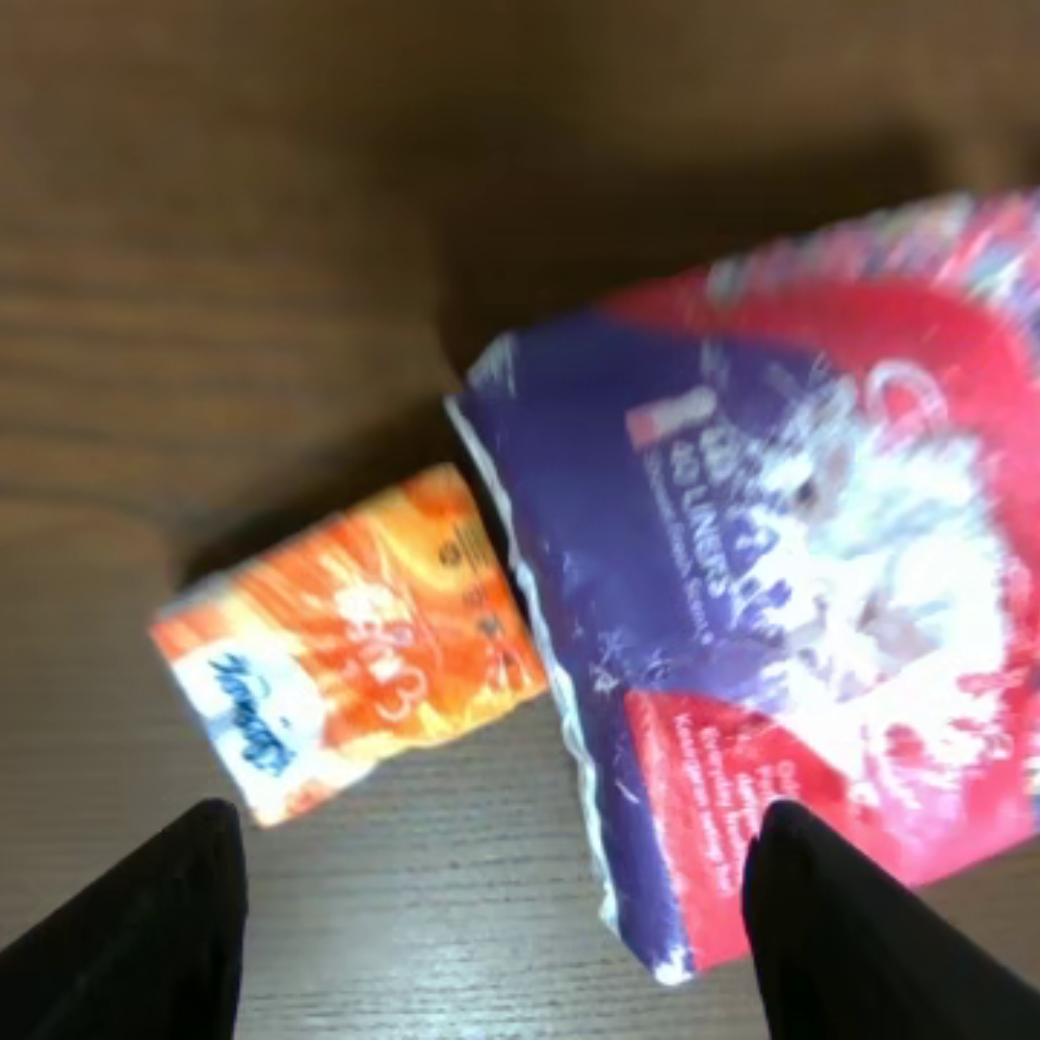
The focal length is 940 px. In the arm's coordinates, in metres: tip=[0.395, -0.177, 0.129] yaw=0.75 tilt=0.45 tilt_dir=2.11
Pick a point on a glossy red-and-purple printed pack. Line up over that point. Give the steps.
Glossy red-and-purple printed pack: at (790, 446)
Where the gripper would land: (436, 673)
Gap right in the picture ≈ 0.063 m
Gap up in the picture ≈ 0.047 m
Picture right, in the arm's axes = (cos(yaw), sin(yaw)) = (cos(0.75), sin(0.75)) = (0.732, 0.682)
Picture up, in the arm's axes = (-sin(yaw), cos(yaw)) = (-0.682, 0.732)
Move = gap right * picture right + gap up * picture up = 0.063 * (0.732, 0.682) + 0.047 * (-0.682, 0.732) = (0.014, 0.077) m
Target = tip + move = (0.395, -0.177) + (0.014, 0.077) = (0.409, -0.100) m
Length of the move = sqrt(0.014^2 + 0.077^2) = 0.078 m
Lined up already (within 0.02 m)? 0.078 >= 0.02, so no
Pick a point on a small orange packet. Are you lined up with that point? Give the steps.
Small orange packet: at (348, 648)
Where the gripper would land: (436, 673)
Gap right in the picture ≈ -0.019 m
Gap up in the picture ≈ 0.005 m
Picture right, in the arm's axes = (cos(yaw), sin(yaw)) = (cos(0.75), sin(0.75)) = (0.732, 0.682)
Picture up, in the arm's axes = (-sin(yaw), cos(yaw)) = (-0.682, 0.732)
Move = gap right * picture right + gap up * picture up = -0.019 * (0.732, 0.682) + 0.005 * (-0.682, 0.732) = (-0.017, -0.009) m
Target = tip + move = (0.395, -0.177) + (-0.017, -0.009) = (0.378, -0.186) m
Length of the move = sqrt((-0.017)^2 + (-0.009)^2) = 0.019 m
Lined up (within 0.02 m)? 0.019 < 0.02, so yes
